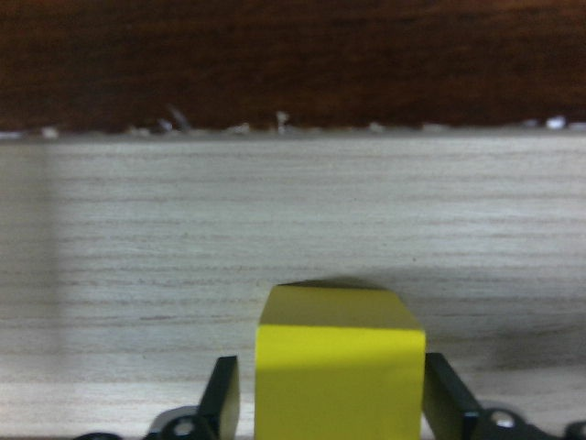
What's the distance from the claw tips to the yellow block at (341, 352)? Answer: approx. 4.4 cm
